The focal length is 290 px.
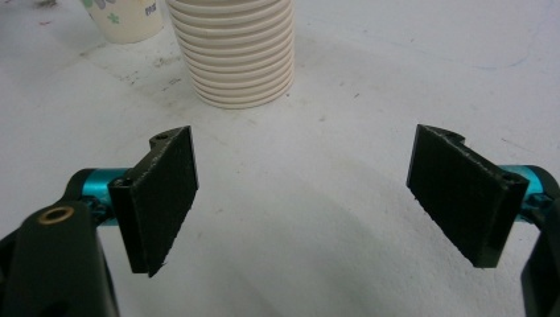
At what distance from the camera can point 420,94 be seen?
183 mm

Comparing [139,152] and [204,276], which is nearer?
[204,276]

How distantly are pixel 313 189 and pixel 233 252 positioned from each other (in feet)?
0.151

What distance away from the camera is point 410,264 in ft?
0.359

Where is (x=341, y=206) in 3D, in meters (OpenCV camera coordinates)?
(0.028, 0.022, 0.128)

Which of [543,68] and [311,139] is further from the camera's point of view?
[543,68]

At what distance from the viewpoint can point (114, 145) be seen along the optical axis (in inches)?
6.39

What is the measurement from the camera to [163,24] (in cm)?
26.3

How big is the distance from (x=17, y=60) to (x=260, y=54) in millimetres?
220

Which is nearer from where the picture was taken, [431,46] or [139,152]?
[139,152]

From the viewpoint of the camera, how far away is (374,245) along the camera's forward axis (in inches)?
4.54

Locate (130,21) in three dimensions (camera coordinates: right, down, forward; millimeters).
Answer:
(-123, -112, 234)

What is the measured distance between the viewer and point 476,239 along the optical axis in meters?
0.076

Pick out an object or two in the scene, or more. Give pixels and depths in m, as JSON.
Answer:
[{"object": "single cup", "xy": [124, 20], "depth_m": 0.232}]

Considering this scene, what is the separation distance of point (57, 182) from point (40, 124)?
2.32 inches

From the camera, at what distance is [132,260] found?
7.1cm

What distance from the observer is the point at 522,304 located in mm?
102

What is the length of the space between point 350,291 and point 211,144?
100mm
